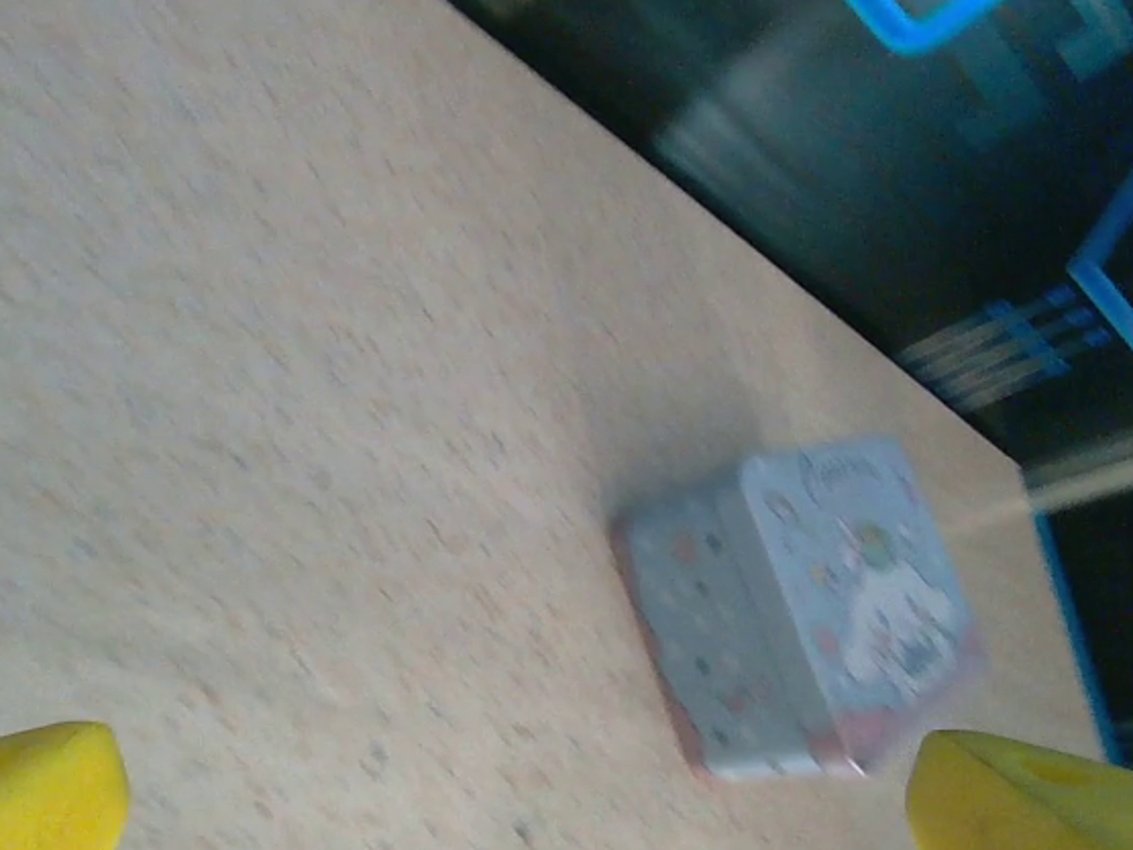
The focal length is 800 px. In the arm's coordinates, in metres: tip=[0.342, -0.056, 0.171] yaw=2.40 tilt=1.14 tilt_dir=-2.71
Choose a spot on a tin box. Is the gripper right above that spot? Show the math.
Tin box: pixel (799, 600)
Where the gripper would land: (114, 844)
Offset right in the picture: about 0.212 m
Offset up in the picture: about 0.097 m
Picture right, in the arm's axes = (cos(yaw), sin(yaw)) = (cos(2.40), sin(2.40)) = (-0.737, 0.675)
Picture up, in the arm's axes = (-sin(yaw), cos(yaw)) = (-0.675, -0.737)
Move = offset right * picture right + offset up * picture up = 0.212 * (-0.737, 0.675) + 0.097 * (-0.675, -0.737) = (-0.222, 0.072) m
Goal = tip + move = (0.342, -0.056) + (-0.222, 0.072) = (0.120, 0.016) m
Distance to move = sqrt((-0.222)^2 + 0.072^2) = 0.233 m
Lined up (within 0.02 m)? 0.233 >= 0.02, so no
